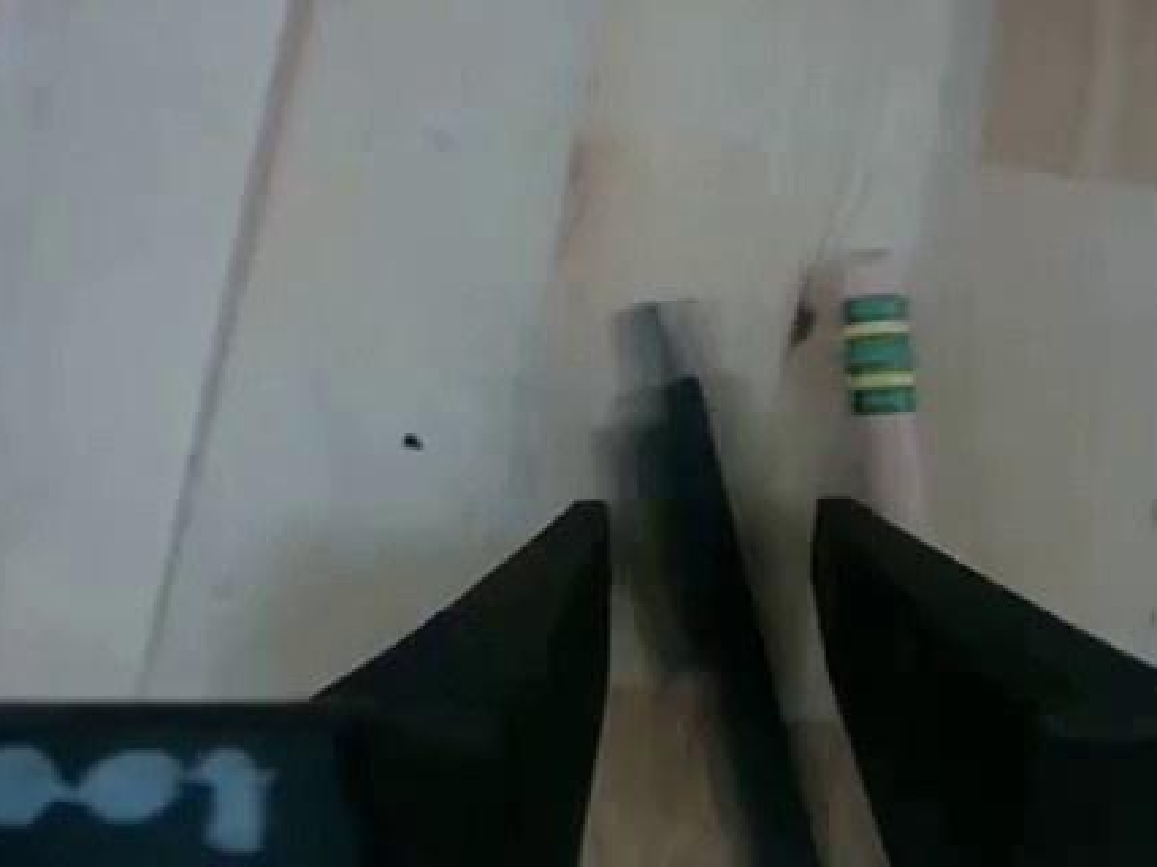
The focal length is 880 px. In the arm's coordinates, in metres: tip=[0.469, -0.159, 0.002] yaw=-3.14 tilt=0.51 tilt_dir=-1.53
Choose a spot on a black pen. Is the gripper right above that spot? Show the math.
Black pen: at (705, 521)
Going straight down, the gripper lands at: (721, 542)
Offset right in the image ≈ -0.001 m
Offset up in the image ≈ 0.002 m
Image right, in the arm's axes = (cos(yaw), sin(yaw)) = (cos(-3.14), sin(-3.14)) = (-1.000, -0.002)
Image up, in the arm's axes = (-sin(yaw), cos(yaw)) = (0.002, -1.000)
Move = offset right × image right + offset up × image up = -0.001 × (-1.000, -0.002) + 0.002 × (0.002, -1.000) = (0.001, -0.002) m
New position = tip + move = (0.469, -0.159) + (0.001, -0.002) = (0.470, -0.161) m
Length of the move = √(0.001² + (-0.002)²) = 0.002 m
Lined up (within 0.02 m)? 0.002 < 0.02, so yes
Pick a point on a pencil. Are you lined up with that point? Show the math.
Pencil: at (879, 402)
Going straight down, the gripper lands at: (721, 542)
Offset right in the image ≈ 0.020 m
Offset up in the image ≈ 0.017 m
Image right, in the arm's axes = (cos(yaw), sin(yaw)) = (cos(-3.14), sin(-3.14)) = (-1.000, -0.002)
Image up, in the arm's axes = (-sin(yaw), cos(yaw)) = (0.002, -1.000)
Move = offset right × image right + offset up × image up = 0.020 × (-1.000, -0.002) + 0.017 × (0.002, -1.000) = (-0.020, -0.017) m
New position = tip + move = (0.469, -0.159) + (-0.020, -0.017) = (0.449, -0.176) m
Length of the move = √((-0.020)² + (-0.017)²) = 0.026 m
Lined up (within 0.02 m)? 0.026 ≥ 0.02, so no
